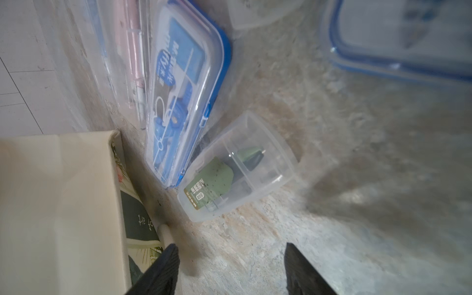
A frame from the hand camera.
- The blue plastic case at column 184, row 96: how do the jaws need to move on all three axes to get there?
a) 3.1 cm right, then 7.1 cm up, then 5.3 cm forward
b) 3.1 cm left, then 7.1 cm down, then 5.3 cm forward
c) 3.1 cm left, then 7.1 cm up, then 5.3 cm forward
d) 3.1 cm right, then 7.1 cm down, then 5.3 cm forward
- c
